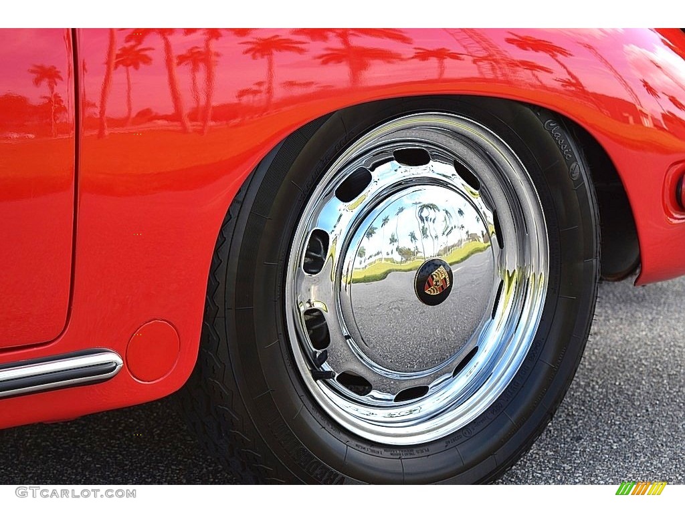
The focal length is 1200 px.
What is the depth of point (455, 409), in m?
1.539
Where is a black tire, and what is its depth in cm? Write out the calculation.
Location: (259, 350)
Edges: (191, 422), (592, 196)
Apparent span = √((592 − 191)² + (422 − 196)²) = 460 px
Actual span ≈ 52.9 cm
Distance from the camera = focal length × actual span ÷ apparent span = 1200 × 52.9 ÷ 460 = 138.0 cm
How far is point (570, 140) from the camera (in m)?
1.471
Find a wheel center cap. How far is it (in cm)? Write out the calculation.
Location: (433, 282)
Edges: (428, 305), (439, 258)
Apparent span = √((439 − 428)² + (305 − 258)²) = 48 px
Actual span ≈ 5.8 cm
Distance from the camera = focal length × actual span ÷ apparent span = 1200 × 5.8 ÷ 48 = 145.0 cm
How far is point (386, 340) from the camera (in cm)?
146.4
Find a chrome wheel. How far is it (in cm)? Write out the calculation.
Location: (417, 280)
Edges: (378, 441), (455, 115)
Apparent span = √((455 − 378)² + (441 − 115)²) = 335 px
Actual span ≈ 41.1 cm
Distance from the camera = focal length × actual span ÷ apparent span = 1200 × 41.1 ÷ 335 = 147.2 cm
